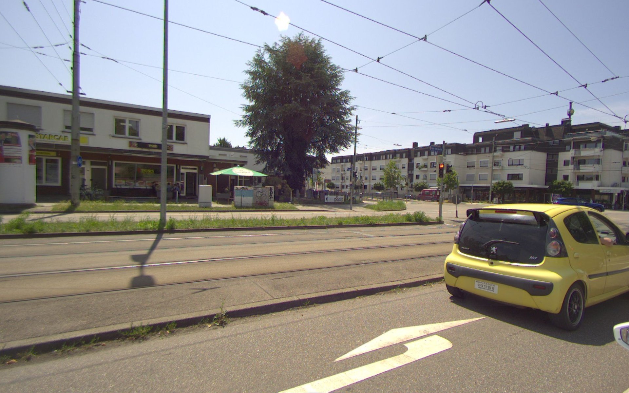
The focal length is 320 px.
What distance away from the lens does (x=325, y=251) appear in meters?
7.72

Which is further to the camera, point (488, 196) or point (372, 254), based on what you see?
point (488, 196)

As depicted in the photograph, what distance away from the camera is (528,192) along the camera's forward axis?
67297 millimetres

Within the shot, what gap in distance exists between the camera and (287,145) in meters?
38.6

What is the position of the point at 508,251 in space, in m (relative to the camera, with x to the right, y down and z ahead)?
(2.46, 0.65, 4.14)

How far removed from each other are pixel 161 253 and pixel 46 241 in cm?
338

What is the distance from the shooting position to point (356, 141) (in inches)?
1803

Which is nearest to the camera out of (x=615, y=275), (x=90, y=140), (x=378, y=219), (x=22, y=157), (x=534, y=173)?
(x=615, y=275)

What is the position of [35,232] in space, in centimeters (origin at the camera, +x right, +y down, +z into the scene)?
(-710, 80, 813)

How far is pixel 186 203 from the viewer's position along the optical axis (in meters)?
21.1

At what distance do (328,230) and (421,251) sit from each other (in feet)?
12.8

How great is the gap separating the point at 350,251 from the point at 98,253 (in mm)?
5445

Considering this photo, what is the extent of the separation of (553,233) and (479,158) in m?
73.9

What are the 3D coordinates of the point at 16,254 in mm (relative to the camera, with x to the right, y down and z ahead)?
(-5865, 1041, 6301)

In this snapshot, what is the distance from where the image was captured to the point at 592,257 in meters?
4.15

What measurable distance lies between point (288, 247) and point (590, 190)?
234ft

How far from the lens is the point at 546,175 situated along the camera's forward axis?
64540 mm

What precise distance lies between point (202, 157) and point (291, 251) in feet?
70.4

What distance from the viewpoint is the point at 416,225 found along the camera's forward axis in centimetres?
1409

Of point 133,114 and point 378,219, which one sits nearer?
point 378,219

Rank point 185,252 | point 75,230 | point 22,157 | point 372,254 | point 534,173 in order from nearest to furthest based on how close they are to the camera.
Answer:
point 185,252 → point 372,254 → point 75,230 → point 22,157 → point 534,173

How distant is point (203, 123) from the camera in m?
26.7

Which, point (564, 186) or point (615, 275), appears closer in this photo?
point (615, 275)
